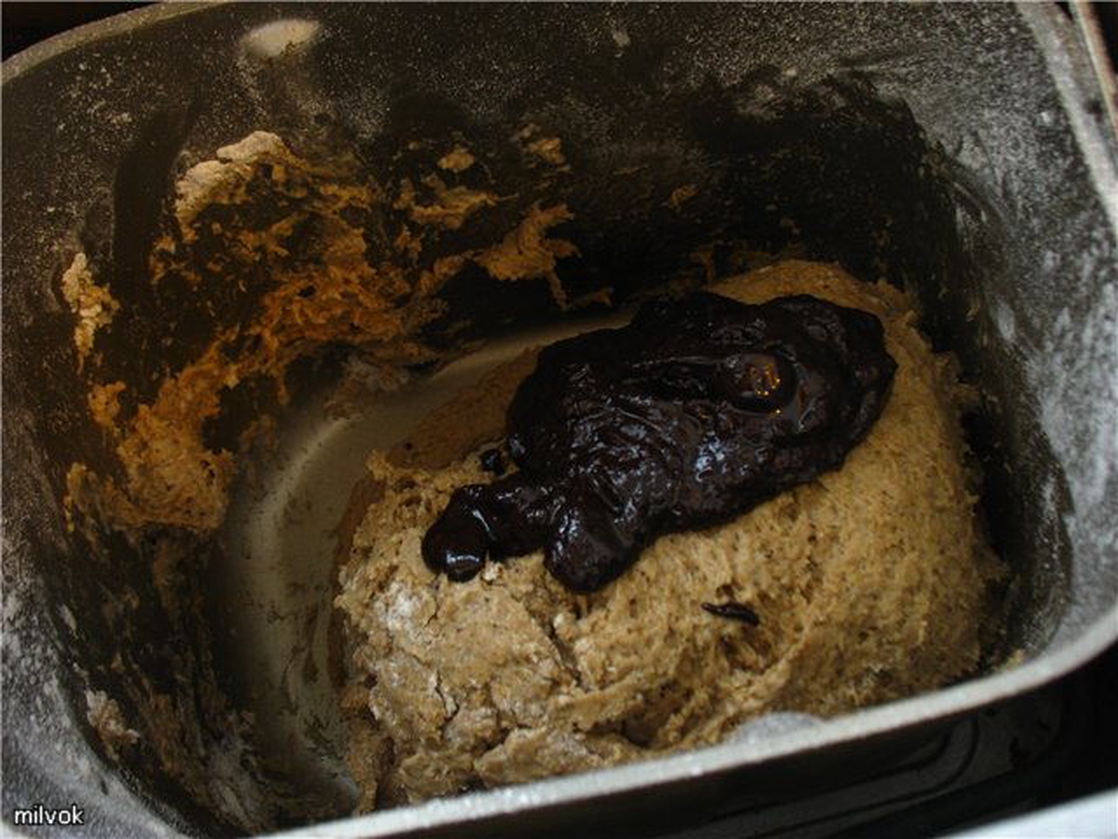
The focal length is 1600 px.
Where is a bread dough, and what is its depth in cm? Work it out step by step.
Position in the image: (652, 635)
Endpoints: (348, 687), (972, 509)
Span in the image = sqrt((972 - 348)**2 + (687 - 509)**2) = 649 px
Real span ~ 13.0 cm
Depth = focal length * real span / span in the image = 1600 * 13.0 / 649 = 32.0 cm
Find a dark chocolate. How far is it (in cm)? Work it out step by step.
Position in the image: (668, 432)
Endpoints: (423, 544), (881, 331)
Span in the image = sqrt((881 - 423)**2 + (544 - 331)**2) = 505 px
Real span ~ 10.4 cm
Depth = focal length * real span / span in the image = 1600 * 10.4 / 505 = 33.0 cm
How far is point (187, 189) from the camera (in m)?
0.333
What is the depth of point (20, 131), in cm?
30.9
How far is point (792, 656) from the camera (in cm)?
31.3
